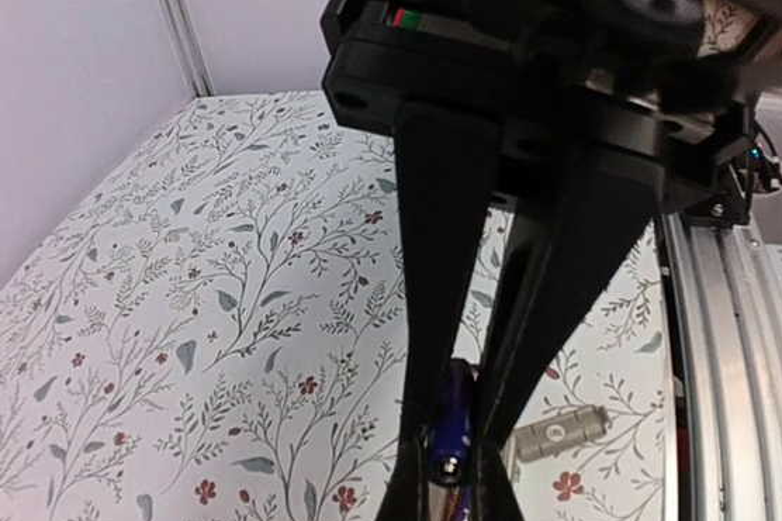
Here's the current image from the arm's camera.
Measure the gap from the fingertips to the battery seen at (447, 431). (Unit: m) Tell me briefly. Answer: 0.008 m.
